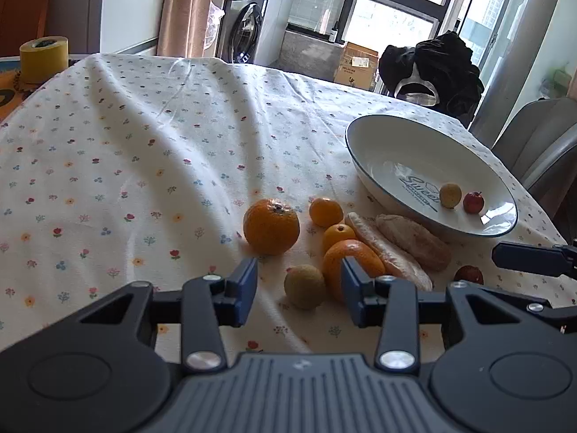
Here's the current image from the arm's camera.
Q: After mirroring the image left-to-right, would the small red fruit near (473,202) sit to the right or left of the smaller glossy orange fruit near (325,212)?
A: left
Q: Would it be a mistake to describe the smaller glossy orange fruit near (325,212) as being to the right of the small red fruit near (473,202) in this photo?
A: yes
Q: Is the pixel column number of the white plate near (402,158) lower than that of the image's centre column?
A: no
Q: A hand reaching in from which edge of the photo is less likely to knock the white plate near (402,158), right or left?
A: left
